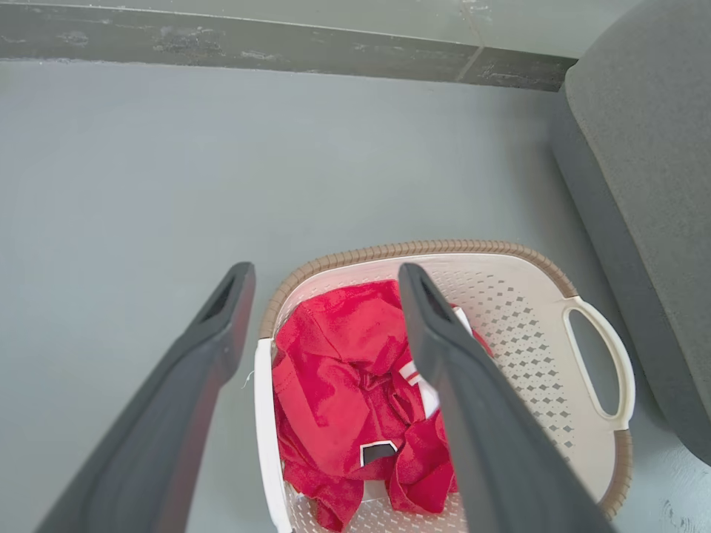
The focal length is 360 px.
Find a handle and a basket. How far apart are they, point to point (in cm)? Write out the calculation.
Handle: pixel (599, 320), depth ≈ 28.6 cm
Basket: pixel (513, 293), depth ≈ 34.0 cm
Offset across the image ≈ 4.6 cm
Depth offset = 34.0 − 28.6 = 5.4 cm
Distance = √(offset across the image² + depth offset²) = √(4.6² + 5.4²) = 7.1 cm
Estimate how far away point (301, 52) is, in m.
0.479
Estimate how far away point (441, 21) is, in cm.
51.5
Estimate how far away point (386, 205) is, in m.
0.459
